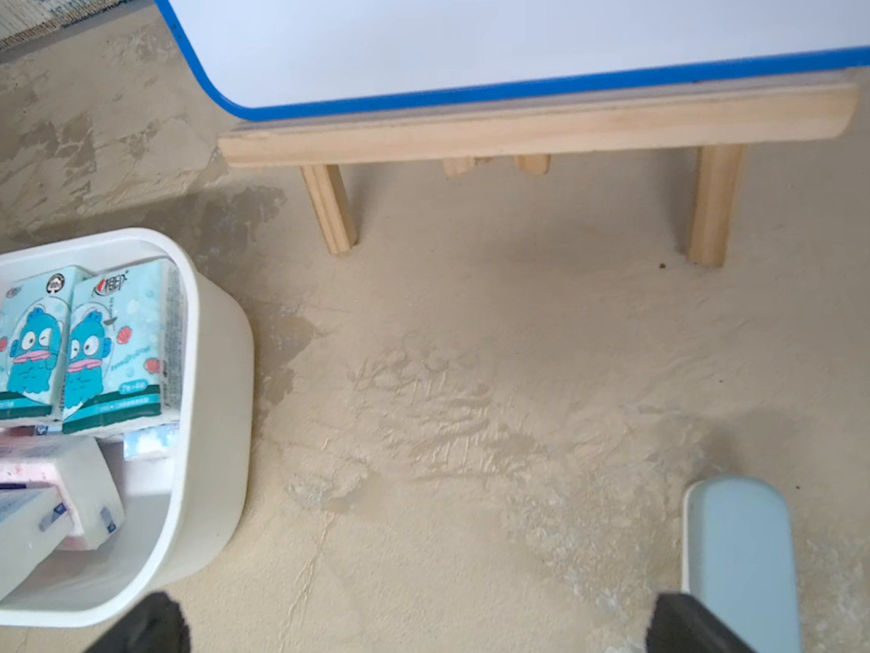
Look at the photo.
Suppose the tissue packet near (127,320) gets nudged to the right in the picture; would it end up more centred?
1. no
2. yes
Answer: 2
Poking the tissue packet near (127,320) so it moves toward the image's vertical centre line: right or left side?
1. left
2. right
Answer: 1
